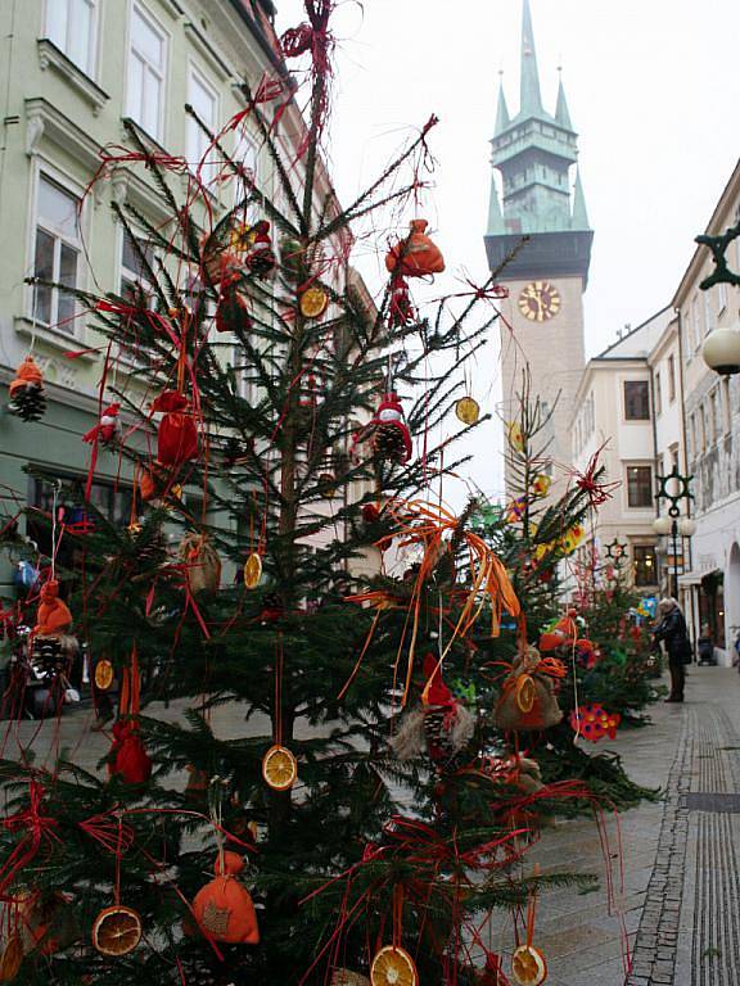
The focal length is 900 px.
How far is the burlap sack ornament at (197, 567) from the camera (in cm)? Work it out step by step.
Edges: (192, 533), (209, 592)
Actual size ≈ 18.1 cm
Size in the image = √((209 - 192)² + (592 - 533)²) = 61 px
Distance from the camera = focal length · actual size / size in the image = 900 · 18.1 / 61 = 267.0 cm
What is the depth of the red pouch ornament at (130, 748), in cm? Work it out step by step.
Edges: (134, 721), (128, 784)
Actual size ≈ 18.3 cm
Size in the image = √((134 - 128)² + (784 - 721)²) = 63 px
Distance from the camera = focal length · actual size / size in the image = 900 · 18.3 / 63 = 261.4 cm
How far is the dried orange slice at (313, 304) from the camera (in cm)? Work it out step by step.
Edges: (313, 285), (313, 319)
Actual size ≈ 11.2 cm
Size in the image = 319 - 285 = 34 px
Distance from the camera = focal length · actual size / size in the image = 900 · 11.2 / 34 = 296.5 cm
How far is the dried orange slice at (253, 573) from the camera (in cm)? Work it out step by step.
Edges: (253, 551), (253, 589)
Actual size ≈ 10.5 cm
Size in the image = 589 - 551 = 38 px
Distance from the camera = focal length · actual size / size in the image = 900 · 10.5 / 38 = 248.7 cm
